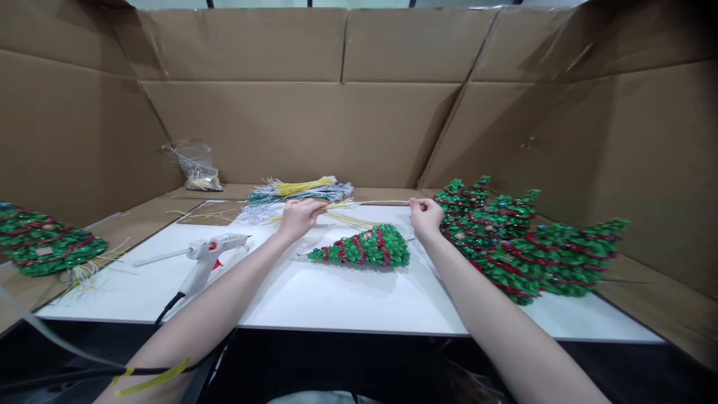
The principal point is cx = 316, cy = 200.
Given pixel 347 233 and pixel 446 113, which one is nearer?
pixel 347 233

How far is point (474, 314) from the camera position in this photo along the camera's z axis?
227 millimetres

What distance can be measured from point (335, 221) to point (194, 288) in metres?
0.34

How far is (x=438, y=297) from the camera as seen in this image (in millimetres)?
279

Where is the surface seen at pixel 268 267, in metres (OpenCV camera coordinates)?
(-0.076, 0.140, 0.278)

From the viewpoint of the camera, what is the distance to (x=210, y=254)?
0.925 ft

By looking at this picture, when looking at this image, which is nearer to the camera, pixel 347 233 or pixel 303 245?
pixel 303 245

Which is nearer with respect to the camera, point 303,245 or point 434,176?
point 303,245

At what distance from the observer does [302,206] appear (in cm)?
33.9

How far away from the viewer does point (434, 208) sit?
0.35m

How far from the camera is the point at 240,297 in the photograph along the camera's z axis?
23.5 cm

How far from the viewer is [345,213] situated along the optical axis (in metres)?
0.52

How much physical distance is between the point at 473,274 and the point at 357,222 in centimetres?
26.1

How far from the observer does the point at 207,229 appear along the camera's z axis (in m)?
0.45

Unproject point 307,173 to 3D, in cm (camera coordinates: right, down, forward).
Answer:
(-3.4, -13.9, 68.6)

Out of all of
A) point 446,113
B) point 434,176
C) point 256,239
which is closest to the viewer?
point 256,239

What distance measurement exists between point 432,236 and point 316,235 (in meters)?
0.24

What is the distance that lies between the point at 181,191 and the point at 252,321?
2.108ft

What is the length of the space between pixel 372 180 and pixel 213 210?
573 mm

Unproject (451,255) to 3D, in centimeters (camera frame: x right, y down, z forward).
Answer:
(21.4, 11.4, 27.7)

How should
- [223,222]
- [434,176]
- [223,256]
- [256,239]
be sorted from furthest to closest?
[434,176] > [223,222] > [256,239] > [223,256]

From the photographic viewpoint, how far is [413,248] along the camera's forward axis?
385mm

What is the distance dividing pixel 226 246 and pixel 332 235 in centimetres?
22.9
